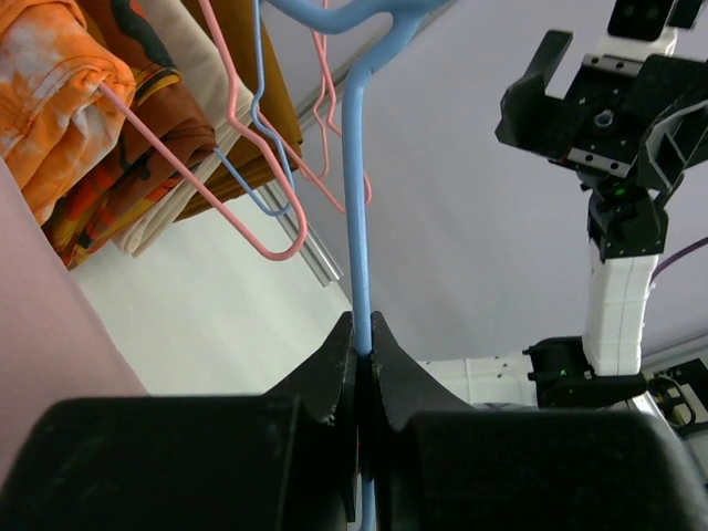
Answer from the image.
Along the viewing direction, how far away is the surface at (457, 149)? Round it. 80 cm
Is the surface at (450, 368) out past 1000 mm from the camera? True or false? False
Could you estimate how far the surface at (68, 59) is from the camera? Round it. 24 cm
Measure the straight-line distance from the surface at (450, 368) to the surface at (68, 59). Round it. 54 cm
